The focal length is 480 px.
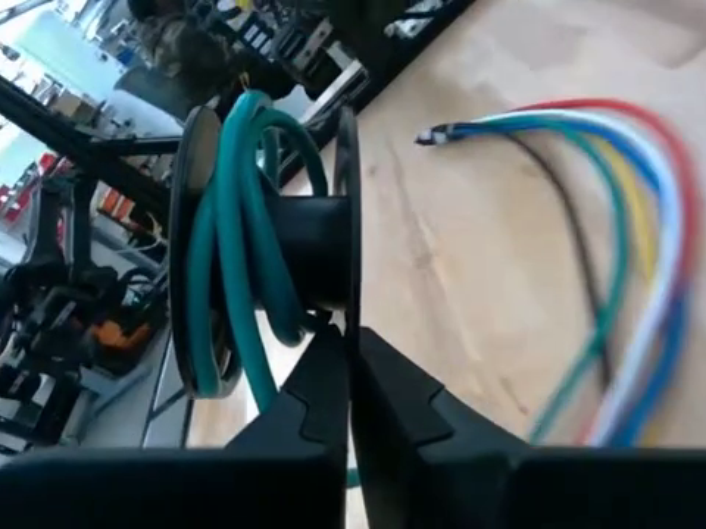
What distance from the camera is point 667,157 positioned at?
26.8cm

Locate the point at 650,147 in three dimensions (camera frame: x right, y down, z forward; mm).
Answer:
(161, -64, 276)

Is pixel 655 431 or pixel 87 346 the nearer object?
pixel 655 431

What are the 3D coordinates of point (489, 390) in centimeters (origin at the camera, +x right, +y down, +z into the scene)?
(7.2, 6.8, 26.6)

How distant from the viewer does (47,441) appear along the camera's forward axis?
3.050 metres

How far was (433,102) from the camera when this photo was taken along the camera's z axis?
49.2 centimetres

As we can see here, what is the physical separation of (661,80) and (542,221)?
107mm

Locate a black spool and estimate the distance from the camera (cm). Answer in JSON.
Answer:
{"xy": [318, 250], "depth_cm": 10.4}

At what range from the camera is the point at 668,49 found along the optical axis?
12.19 inches

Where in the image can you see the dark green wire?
(240, 250)

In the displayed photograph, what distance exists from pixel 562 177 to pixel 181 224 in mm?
276

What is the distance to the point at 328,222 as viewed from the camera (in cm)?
10.6

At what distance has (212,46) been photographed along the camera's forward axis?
2203 mm

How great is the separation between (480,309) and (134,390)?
3123 millimetres

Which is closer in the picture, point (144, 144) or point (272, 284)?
point (272, 284)

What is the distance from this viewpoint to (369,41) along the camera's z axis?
22.40 inches

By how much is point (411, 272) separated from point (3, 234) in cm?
496.6

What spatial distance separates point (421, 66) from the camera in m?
0.561

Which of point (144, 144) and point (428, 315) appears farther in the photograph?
point (144, 144)
